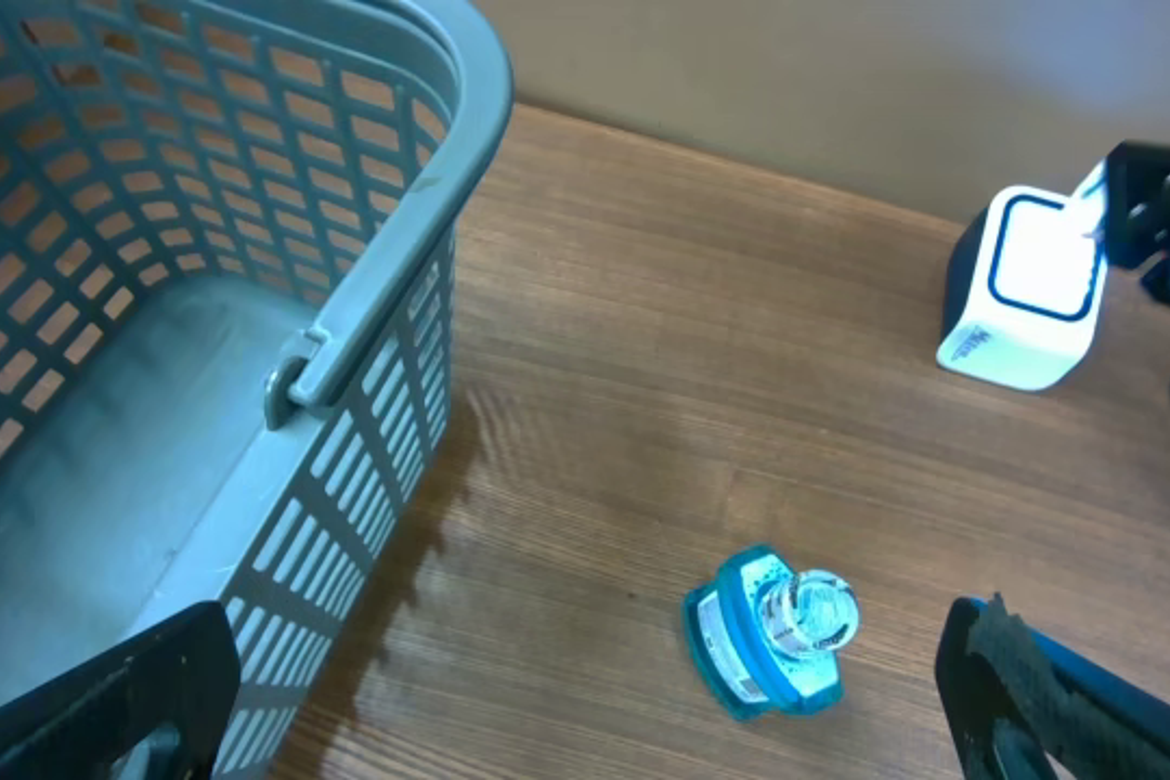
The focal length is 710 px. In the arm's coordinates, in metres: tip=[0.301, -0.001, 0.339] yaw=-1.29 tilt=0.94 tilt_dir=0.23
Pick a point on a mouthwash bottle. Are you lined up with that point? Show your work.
Mouthwash bottle: at (770, 616)
Going straight down, the gripper lands at: (545, 728)
Error right in the image ≈ 0.091 m
Error up in the image ≈ 0.039 m
Image right, in the arm's axes = (cos(yaw), sin(yaw)) = (cos(-1.29), sin(-1.29)) = (0.277, -0.961)
Image up, in the arm's axes = (-sin(yaw), cos(yaw)) = (0.961, 0.277)
Move = error right × image right + error up × image up = 0.091 × (0.277, -0.961) + 0.039 × (0.961, 0.277) = (0.063, -0.077) m
Goal = tip + move = (0.301, -0.001) + (0.063, -0.077) = (0.364, -0.078) m
Distance to move = √(0.063² + (-0.077)²) = 0.099 m
Lined up (within 0.02 m)? 0.099 ≥ 0.02, so no
